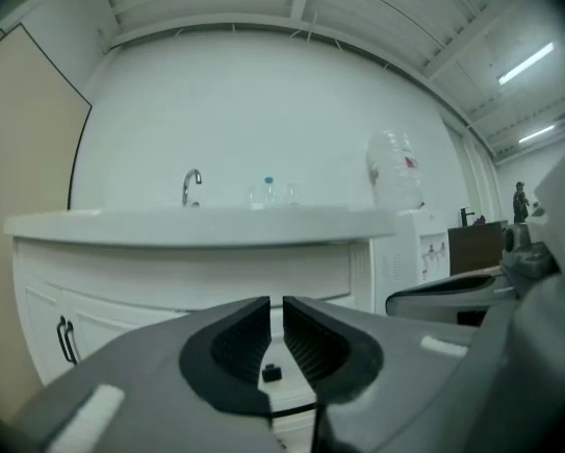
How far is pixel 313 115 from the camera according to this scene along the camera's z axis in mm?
816

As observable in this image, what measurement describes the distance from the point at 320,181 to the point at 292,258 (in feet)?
2.069

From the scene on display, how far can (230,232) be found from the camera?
17.3cm

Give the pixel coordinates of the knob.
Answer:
(270, 372)

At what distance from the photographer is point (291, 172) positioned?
0.742 meters

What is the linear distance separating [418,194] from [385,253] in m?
0.346

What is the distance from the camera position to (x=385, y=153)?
703 millimetres

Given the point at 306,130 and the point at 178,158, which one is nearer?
the point at 178,158

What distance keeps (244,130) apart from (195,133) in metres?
0.257

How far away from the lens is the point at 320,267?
0.794ft

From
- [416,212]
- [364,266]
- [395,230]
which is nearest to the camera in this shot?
[395,230]

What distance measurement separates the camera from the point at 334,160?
80.3cm

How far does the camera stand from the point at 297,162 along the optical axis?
0.754m

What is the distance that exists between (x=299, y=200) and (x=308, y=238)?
0.563m

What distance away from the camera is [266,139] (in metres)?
0.735

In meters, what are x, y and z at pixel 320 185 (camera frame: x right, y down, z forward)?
(0.196, -0.204, 0.768)

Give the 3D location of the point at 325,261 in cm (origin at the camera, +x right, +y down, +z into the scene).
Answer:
(6.8, 5.7, 24.5)

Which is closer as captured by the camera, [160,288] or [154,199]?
[160,288]
